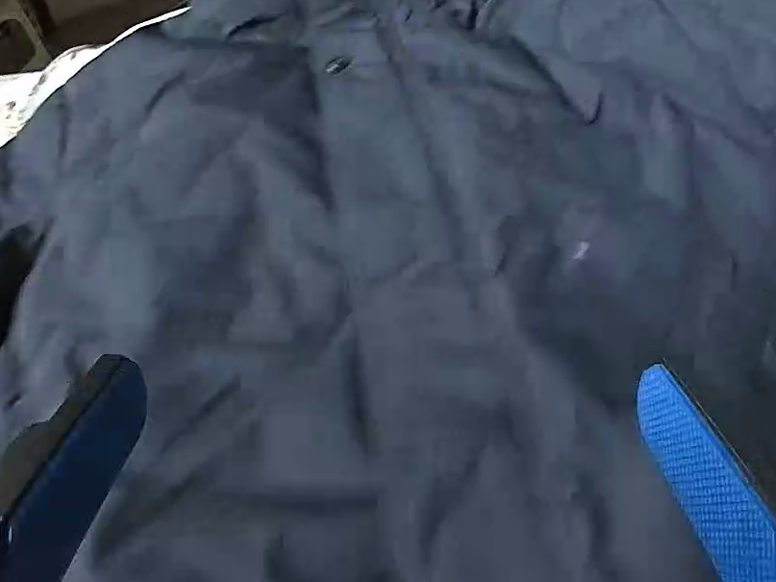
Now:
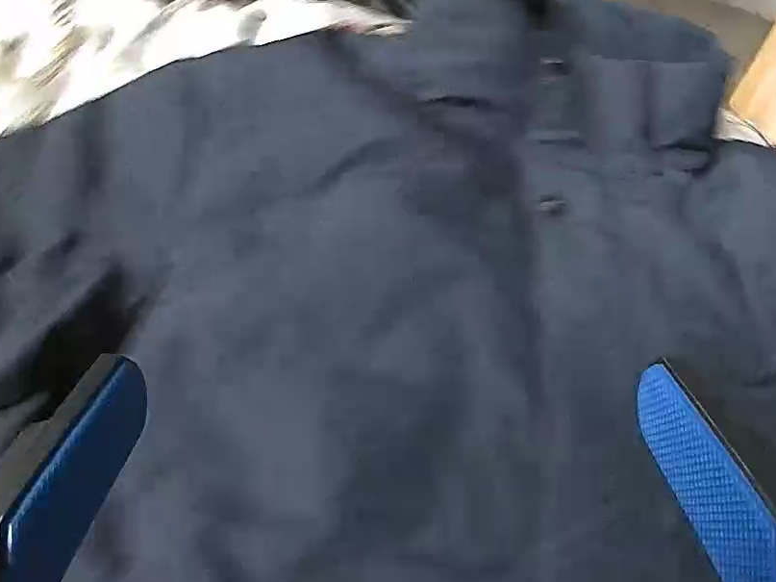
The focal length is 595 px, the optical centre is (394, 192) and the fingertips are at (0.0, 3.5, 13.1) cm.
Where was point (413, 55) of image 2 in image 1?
[201, 7]
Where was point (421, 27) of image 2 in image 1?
out of view
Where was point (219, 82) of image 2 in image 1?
[75, 89]
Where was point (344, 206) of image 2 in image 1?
[158, 120]
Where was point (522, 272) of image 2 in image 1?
[310, 118]
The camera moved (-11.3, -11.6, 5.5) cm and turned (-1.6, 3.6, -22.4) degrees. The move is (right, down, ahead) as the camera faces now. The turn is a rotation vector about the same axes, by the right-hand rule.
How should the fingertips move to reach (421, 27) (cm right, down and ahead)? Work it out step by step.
Match in image 1: out of view, so can't triangulate
Estimated depth: about 34.2 cm
Right of the camera: about 1.6 cm
Down from the camera: about -9.8 cm
From the fingertips = (right, down, depth) - fingertips = (1.6, -9.8, 34.2) - (0.0, 3.5, 13.1) = (1.6, -13.3, 21.1) cm
Between the fingers? no
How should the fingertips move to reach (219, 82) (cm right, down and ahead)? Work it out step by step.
Match in image 1: (75, 89)
Lens distortion: too large to triangulate
Estimated depth: about 32.6 cm
Right of the camera: about -10.0 cm
Down from the camera: about -6.3 cm
From the fingertips = (right, down, depth) - fingertips = (-10.0, -6.3, 32.6) - (0.0, 3.5, 13.1) = (-10.0, -9.8, 19.5) cm
Between the fingers? no
